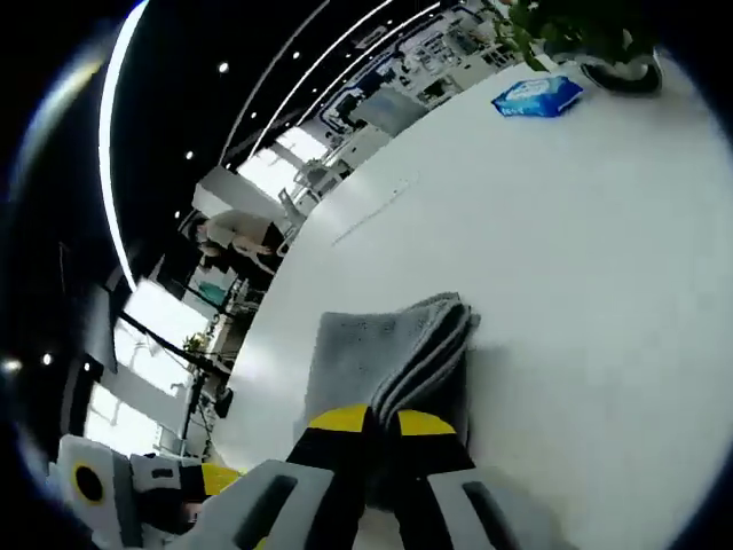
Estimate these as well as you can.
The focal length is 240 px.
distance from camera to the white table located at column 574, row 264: 137 millimeters
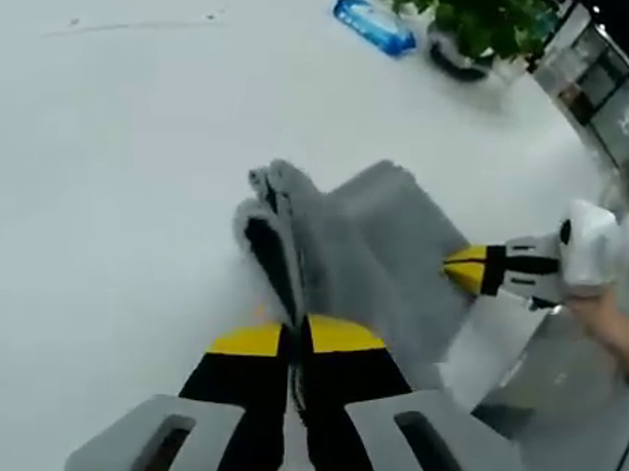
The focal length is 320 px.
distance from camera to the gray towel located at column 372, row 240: 288 millimeters
